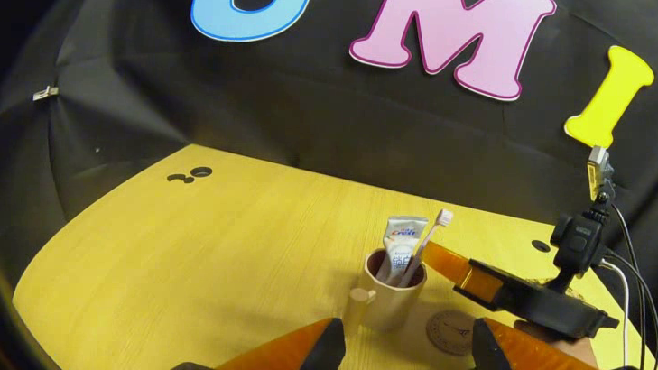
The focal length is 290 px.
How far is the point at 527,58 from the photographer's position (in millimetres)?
429

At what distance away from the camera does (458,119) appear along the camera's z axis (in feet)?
1.821

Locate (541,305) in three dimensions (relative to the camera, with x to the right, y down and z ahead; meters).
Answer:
(0.141, 0.097, 0.143)

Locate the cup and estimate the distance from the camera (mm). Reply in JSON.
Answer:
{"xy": [390, 302], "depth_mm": 314}

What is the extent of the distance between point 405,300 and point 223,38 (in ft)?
2.171

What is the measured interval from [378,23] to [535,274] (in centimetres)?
65.8

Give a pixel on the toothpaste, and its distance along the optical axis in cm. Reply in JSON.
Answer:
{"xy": [403, 239], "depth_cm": 32.5}

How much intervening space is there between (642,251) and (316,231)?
101.0cm

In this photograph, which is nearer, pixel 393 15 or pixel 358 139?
pixel 393 15

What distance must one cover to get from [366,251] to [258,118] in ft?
1.411

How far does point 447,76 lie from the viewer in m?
0.507

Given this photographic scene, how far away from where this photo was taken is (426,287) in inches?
16.17

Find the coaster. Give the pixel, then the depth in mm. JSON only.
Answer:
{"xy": [451, 331], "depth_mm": 331}

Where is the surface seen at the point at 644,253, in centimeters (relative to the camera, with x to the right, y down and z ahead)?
(98.8, 24.8, 47.7)

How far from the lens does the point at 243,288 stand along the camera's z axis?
0.376 metres

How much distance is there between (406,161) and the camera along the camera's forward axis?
64.6 cm

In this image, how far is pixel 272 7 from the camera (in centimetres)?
48.0

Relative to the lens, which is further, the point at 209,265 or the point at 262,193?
the point at 262,193

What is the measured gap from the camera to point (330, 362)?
0.401 ft
